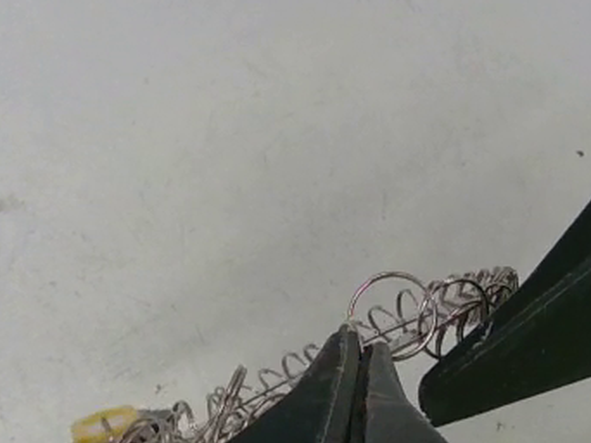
Distance from camera: which is greater, pixel <529, 352> or pixel <11, 137>? Reply in plain English.
Pixel <11, 137> is farther.
distance from camera to pixel <47, 410>, in metres? No need to be exact. Reply in plain English.
The camera is 0.45 m from pixel <47, 410>.
distance pixel <47, 410> and pixel <375, 82>
Use metres. No need to be exact. Reply in plain English.
It comes to 0.36 m.
Which object has the greater depth, pixel <104, 383> or pixel <375, 82>? Reply in plain English.
Pixel <375, 82> is farther.
What's the camera depth reading for pixel <158, 367>, in metres? No need to be exact. Reply in plain English.
About 0.47 m from the camera.
Estimate the distance from the camera to pixel <472, 348>. Use metres. No need to be exact. Reply in plain English.
Looks like 0.17 m.
Estimate how far pixel <529, 352> lies from pixel <158, 367> in the physical scene. Use metres. No need to be exact. Reply in plain English.
Somewhere around 0.35 m.
